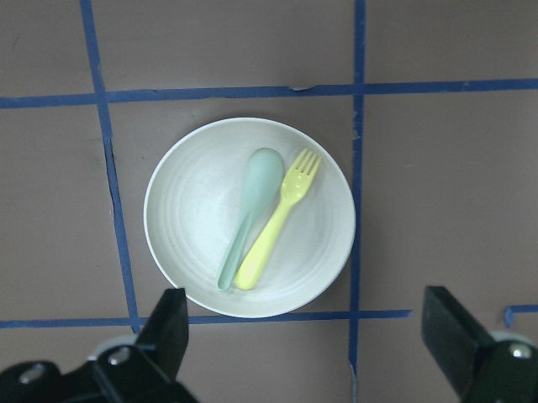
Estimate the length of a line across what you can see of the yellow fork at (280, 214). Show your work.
Actual size ≈ 15.3 cm
Edge pixels: (243, 288), (312, 152)
Size in the image = √((312 - 243)² + (288 - 152)²) = 153 px
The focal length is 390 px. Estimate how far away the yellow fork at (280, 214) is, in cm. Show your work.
Distance from the camera = focal length × actual size / size in the image = 390 × 15.3 / 153 = 39.0 cm
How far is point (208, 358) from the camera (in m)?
0.444
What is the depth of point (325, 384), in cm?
45.4
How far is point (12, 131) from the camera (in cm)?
36.6
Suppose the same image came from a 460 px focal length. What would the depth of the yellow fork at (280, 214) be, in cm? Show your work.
Distance from the camera = focal length × actual size / size in the image = 460 × 15.3 / 153 = 46.0 cm
